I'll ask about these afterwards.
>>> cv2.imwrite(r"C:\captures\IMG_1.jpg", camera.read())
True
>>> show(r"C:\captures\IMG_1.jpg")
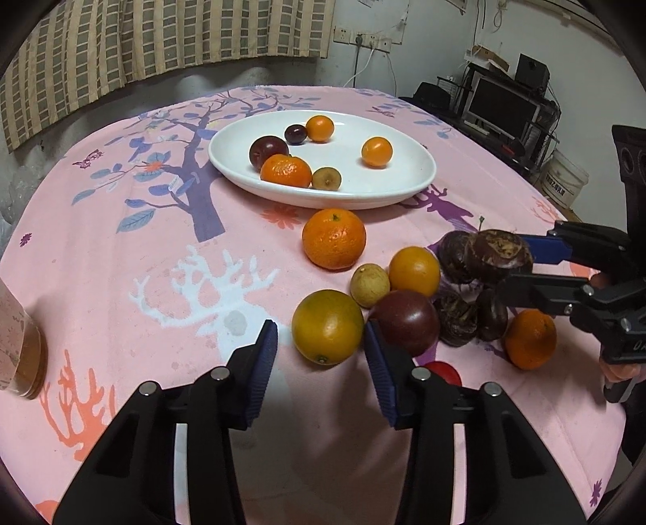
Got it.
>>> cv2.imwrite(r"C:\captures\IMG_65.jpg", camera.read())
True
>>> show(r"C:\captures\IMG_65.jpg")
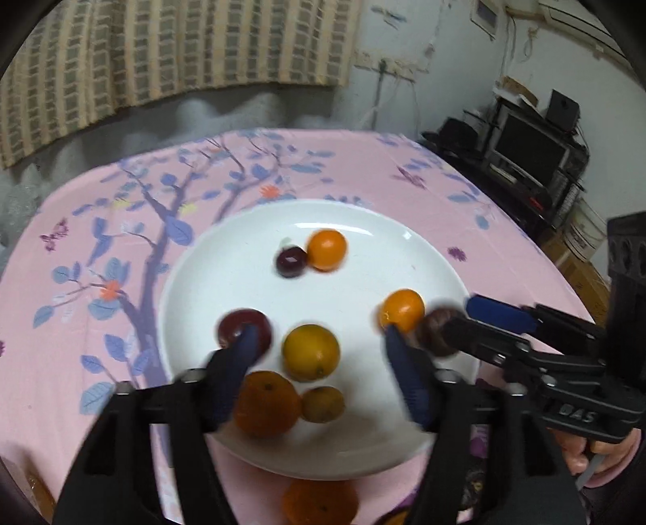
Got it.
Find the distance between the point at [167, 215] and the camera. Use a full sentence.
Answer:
In camera coordinates, the point at [167, 215] has a depth of 0.261 m.
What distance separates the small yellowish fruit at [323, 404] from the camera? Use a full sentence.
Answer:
The small yellowish fruit at [323, 404] appears at a camera distance of 0.132 m.
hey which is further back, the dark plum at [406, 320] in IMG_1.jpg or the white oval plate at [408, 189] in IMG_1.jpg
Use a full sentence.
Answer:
Of the pair the dark plum at [406, 320] in IMG_1.jpg and the white oval plate at [408, 189] in IMG_1.jpg, the one farther out is the white oval plate.
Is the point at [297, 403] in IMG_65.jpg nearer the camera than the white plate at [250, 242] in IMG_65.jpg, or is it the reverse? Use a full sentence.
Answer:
In the depth comparison of the point at [297, 403] in IMG_65.jpg and the white plate at [250, 242] in IMG_65.jpg, the closer one is the point at [297, 403] in IMG_65.jpg.
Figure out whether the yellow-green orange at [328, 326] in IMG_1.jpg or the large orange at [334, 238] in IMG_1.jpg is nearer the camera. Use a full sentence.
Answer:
In the depth comparison of the large orange at [334, 238] in IMG_1.jpg and the yellow-green orange at [328, 326] in IMG_1.jpg, the closer one is the yellow-green orange.
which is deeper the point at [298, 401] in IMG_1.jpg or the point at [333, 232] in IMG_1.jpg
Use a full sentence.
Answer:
Out of the point at [298, 401] in IMG_1.jpg and the point at [333, 232] in IMG_1.jpg, the one further from the camera is the point at [333, 232] in IMG_1.jpg.
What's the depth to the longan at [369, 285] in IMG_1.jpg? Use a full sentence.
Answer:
The distance from the camera to the longan at [369, 285] in IMG_1.jpg is 0.145 m.
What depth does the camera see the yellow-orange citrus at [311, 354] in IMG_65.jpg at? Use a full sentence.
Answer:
Seen from the camera, the yellow-orange citrus at [311, 354] in IMG_65.jpg lies at a depth of 0.145 m.
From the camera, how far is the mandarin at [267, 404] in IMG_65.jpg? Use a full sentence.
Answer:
Judging by eye, the mandarin at [267, 404] in IMG_65.jpg is 0.119 m from the camera.
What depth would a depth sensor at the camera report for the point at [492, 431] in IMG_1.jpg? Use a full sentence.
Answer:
The z-distance from the camera to the point at [492, 431] in IMG_1.jpg is 0.045 m.
